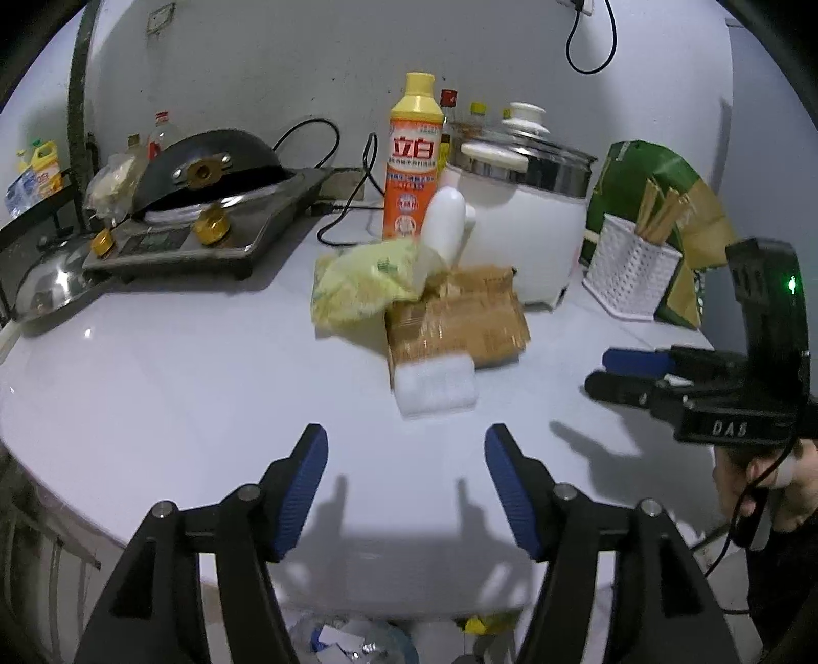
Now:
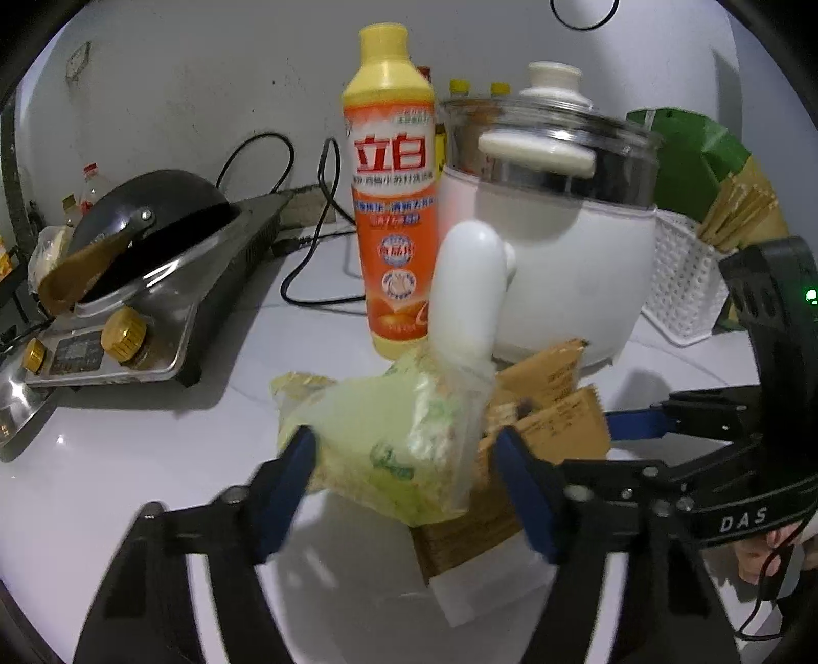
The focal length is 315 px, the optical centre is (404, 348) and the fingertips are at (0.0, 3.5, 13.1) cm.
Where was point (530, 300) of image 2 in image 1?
[485, 241]
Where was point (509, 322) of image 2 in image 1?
[469, 253]
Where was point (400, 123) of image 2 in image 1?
[421, 132]
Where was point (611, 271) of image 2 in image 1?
[539, 230]
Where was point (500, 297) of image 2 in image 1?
[460, 229]
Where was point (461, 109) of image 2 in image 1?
[460, 128]
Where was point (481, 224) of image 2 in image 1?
[454, 189]
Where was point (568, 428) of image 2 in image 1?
[493, 307]
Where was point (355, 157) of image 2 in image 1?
[392, 147]
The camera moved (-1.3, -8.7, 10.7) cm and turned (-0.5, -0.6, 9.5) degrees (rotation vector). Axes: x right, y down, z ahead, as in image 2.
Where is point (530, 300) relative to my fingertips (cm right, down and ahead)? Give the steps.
Match in image 1: (485, 241)
Lens distortion: too large to triangulate
Depth ~ 17.1 cm
Right of the camera ~ 7.4 cm
Down from the camera ~ -2.8 cm
Offset = (right, down, depth) - fingertips = (7.4, -2.8, 17.1) - (0.0, 3.5, 13.1) = (7.4, -6.3, 4.0) cm
Would closing now pinch that exact spot? no
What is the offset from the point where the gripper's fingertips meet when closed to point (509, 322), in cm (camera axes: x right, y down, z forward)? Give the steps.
Match in image 1: (469, 253)
Lens distortion: too large to triangulate
Depth ~ 18.7 cm
Right of the camera ~ 6.6 cm
Down from the camera ~ -1.6 cm
Offset = (right, down, depth) - fingertips = (6.6, -1.6, 18.7) - (0.0, 3.5, 13.1) = (6.6, -5.1, 5.6) cm
Would closing now pinch that exact spot? no
